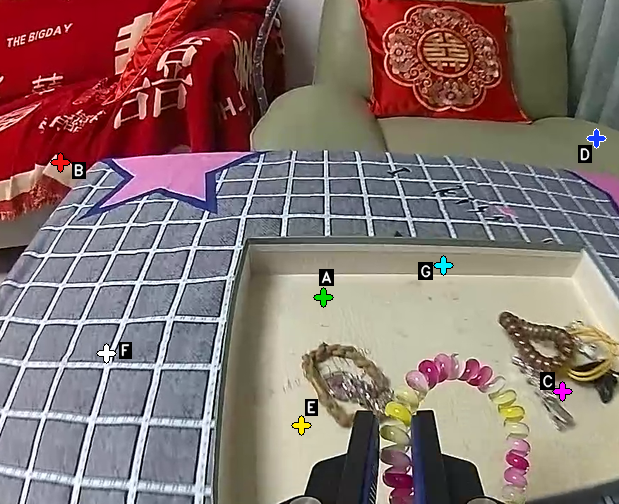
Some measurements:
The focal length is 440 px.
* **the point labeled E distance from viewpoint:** 0.235 metres
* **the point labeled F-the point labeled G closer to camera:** The point labeled F
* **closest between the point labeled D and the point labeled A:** The point labeled A
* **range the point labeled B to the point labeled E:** 0.959 metres
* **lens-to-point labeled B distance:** 0.911 metres
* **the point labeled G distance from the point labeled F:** 0.267 metres
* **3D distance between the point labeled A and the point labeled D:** 0.950 metres
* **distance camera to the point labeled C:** 0.245 metres
